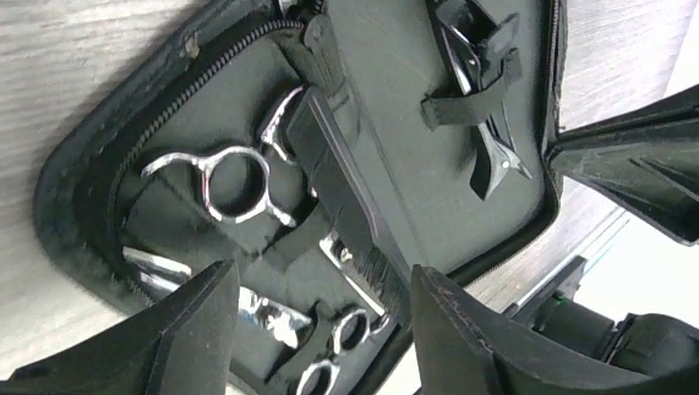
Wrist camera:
For this image, determine the depth of the spot at pixel (391, 18). No need to be exact. Tell me briefly.
7 inches from the camera.

Camera distance of the spot at pixel (22, 196)? No need to be exact. Answer in a sentence.
The spot at pixel (22, 196) sits about 5 inches away.

Less than 40 inches between the lens and the spot at pixel (622, 50)? True or false?
true

Say whether the spot at pixel (396, 71) is located less than 4 inches from the camera that shot this. True or false?
false

At what distance from the camera does the spot at pixel (169, 201) appear? No need to be exact. Tell me briefly.
About 6 inches from the camera.

How far off is the spot at pixel (278, 322) from whoever took this picture? No need to be exact. Tell me briefly.
Depth: 8 inches.

